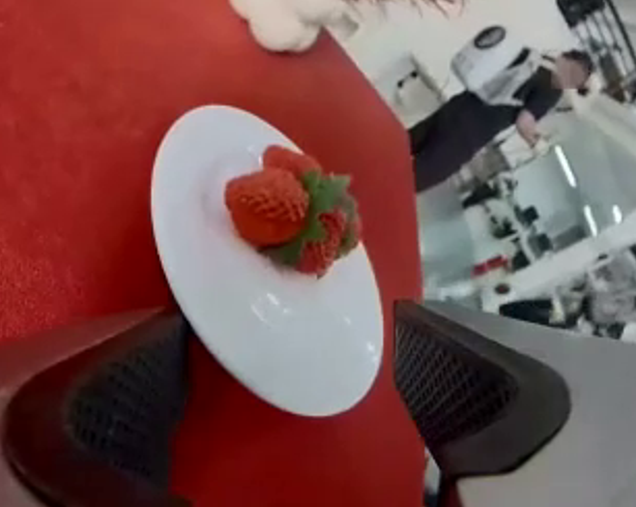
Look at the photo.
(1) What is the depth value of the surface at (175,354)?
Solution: Roughly 8.8 cm.
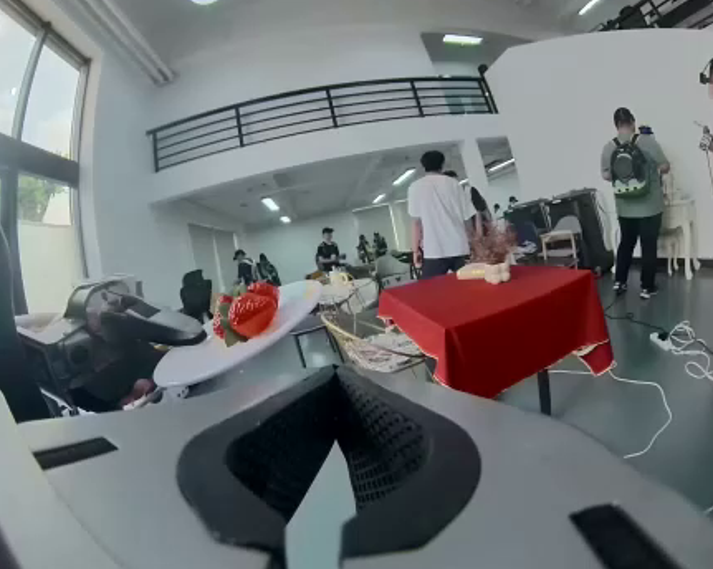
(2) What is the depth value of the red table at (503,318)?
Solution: Roughly 69.9 cm.
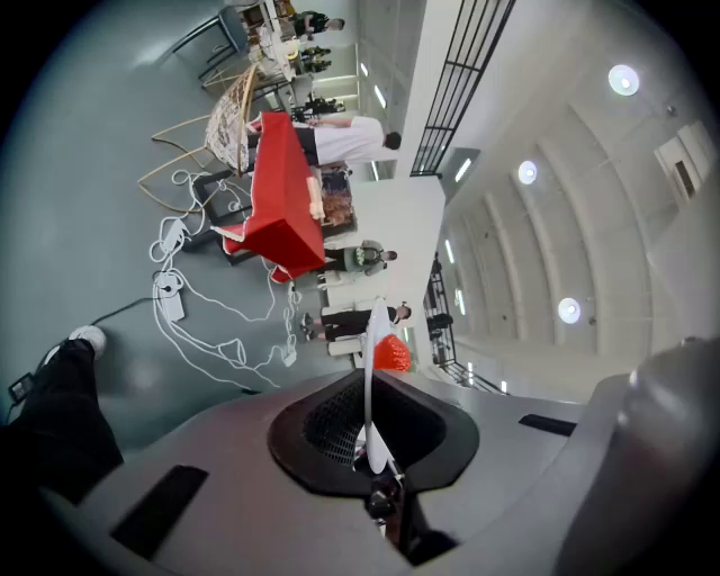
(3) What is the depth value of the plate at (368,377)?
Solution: Roughly 9.9 cm.
